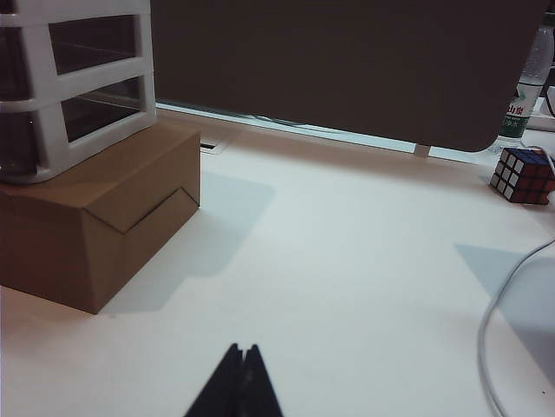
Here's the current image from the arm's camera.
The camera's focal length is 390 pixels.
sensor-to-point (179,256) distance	36.5cm
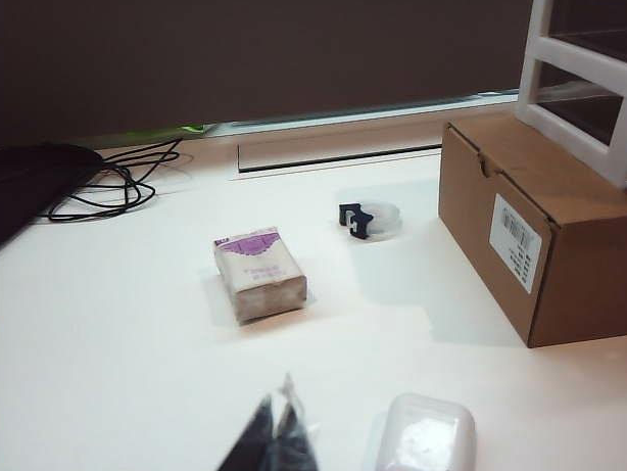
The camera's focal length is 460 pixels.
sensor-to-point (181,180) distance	54.3cm
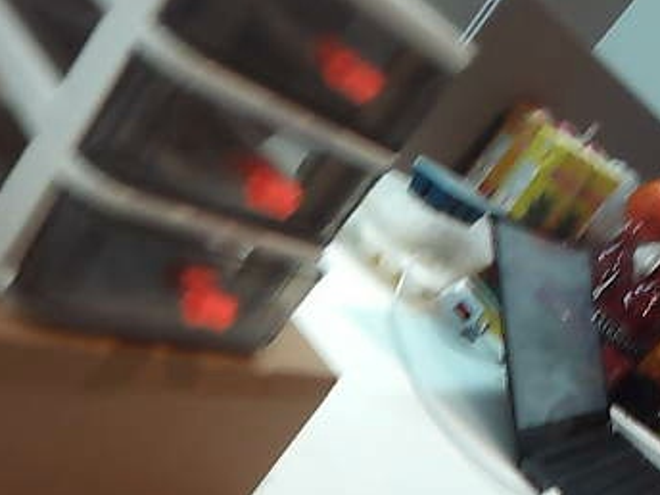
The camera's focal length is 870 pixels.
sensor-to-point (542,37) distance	122.5cm
